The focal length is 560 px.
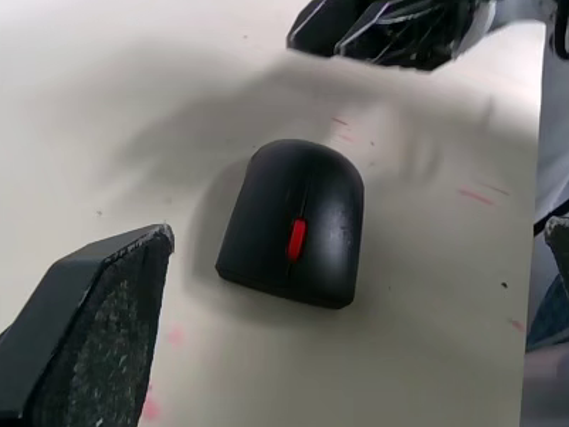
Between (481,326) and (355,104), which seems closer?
(481,326)

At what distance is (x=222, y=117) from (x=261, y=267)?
0.127m

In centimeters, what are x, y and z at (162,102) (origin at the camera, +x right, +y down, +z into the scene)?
(-6.9, -6.3, 31.6)

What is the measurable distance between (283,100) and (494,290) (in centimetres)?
17.1

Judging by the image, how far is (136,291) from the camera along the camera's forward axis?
3.36 inches

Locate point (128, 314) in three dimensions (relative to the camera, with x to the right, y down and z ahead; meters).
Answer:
(-0.022, 0.014, 0.082)

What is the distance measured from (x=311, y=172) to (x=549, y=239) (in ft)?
0.506

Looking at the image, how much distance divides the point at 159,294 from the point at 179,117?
223 mm

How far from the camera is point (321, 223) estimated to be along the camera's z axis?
23.3 cm

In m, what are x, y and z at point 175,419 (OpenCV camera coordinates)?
(-0.034, 0.064, 0.178)

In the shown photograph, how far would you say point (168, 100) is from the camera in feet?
1.049

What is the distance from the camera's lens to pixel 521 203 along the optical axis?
12.32 inches

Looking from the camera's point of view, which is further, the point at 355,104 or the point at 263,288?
the point at 355,104

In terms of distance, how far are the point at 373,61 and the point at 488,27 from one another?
7.2 cm

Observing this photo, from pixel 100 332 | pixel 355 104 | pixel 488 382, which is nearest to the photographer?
pixel 100 332

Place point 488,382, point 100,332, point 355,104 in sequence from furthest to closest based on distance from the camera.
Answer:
point 355,104, point 488,382, point 100,332

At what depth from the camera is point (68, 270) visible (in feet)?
0.243

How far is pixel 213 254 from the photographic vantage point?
0.236 m

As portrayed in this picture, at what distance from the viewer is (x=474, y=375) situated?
0.215m

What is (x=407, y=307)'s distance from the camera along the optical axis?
236 millimetres

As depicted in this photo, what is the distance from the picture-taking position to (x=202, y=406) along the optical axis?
18.3 centimetres

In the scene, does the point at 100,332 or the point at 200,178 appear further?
the point at 200,178

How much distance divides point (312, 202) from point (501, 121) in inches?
8.47
